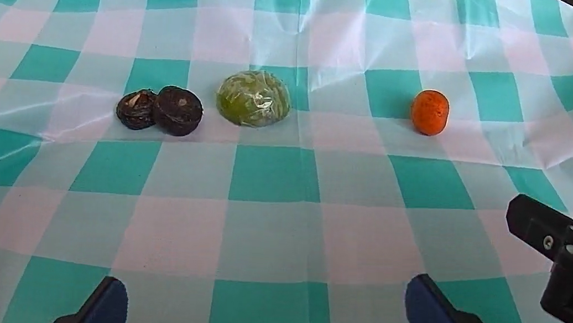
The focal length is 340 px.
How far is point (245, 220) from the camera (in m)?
0.197
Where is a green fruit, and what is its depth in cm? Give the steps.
Location: (255, 98)
Edges: (217, 98), (289, 98)
Span in the image = 289 − 217 = 72 px
Physical span ≈ 5.9 cm
Depth = focal length × physical span / span in the image = 340 × 5.9 / 72 = 27.9 cm
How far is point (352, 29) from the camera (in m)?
0.304
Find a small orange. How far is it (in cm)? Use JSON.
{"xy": [430, 108], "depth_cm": 25.7}
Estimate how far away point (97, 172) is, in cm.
22.5
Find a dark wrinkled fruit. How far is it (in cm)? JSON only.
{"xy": [178, 111], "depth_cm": 25.0}
